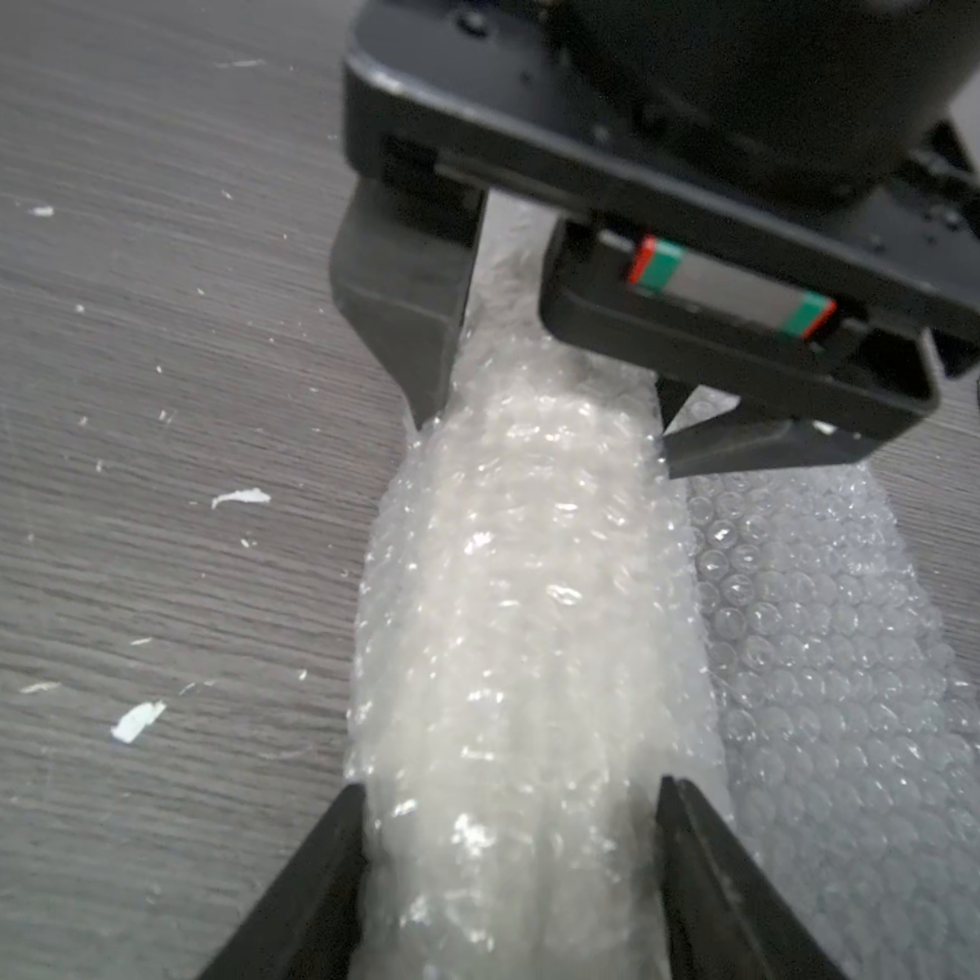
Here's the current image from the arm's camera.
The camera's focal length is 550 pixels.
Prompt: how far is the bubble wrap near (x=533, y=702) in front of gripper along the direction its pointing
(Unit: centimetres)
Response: 0.5 cm

